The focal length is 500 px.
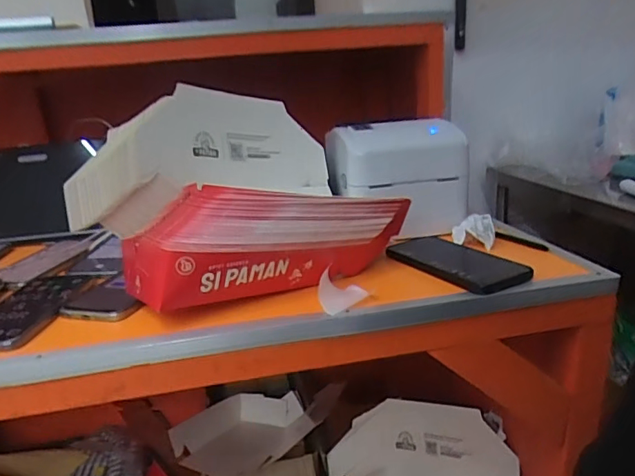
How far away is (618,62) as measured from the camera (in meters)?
1.27

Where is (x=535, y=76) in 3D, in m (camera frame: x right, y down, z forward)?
(0.524, -0.389, 1.201)

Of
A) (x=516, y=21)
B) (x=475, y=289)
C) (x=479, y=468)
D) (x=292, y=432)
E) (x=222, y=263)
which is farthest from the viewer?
(x=516, y=21)

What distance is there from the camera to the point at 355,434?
3.101 feet

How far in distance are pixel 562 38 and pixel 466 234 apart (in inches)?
32.13

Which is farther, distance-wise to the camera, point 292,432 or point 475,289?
point 292,432

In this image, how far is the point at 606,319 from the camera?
1.803 feet

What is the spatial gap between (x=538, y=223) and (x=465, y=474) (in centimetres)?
63.0

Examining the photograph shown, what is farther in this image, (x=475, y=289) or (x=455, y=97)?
(x=455, y=97)

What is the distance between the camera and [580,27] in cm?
121.6

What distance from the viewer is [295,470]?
3.005 feet

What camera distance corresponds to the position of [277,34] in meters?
0.83

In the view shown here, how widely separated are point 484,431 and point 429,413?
0.10 meters

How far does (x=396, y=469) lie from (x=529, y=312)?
504mm

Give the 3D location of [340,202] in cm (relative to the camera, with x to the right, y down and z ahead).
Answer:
(2.5, -3.8, 53.5)

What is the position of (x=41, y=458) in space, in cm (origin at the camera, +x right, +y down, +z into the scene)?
(-60.5, 48.2, 107.1)

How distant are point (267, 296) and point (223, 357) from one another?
8.5 centimetres

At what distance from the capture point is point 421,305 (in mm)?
497

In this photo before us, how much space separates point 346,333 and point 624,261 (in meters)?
0.94

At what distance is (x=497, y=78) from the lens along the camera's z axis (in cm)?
113.5

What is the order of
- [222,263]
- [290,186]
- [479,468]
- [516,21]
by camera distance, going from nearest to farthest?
[222,263]
[290,186]
[479,468]
[516,21]

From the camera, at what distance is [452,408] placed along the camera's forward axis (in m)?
0.85

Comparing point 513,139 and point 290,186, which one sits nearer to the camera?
point 290,186
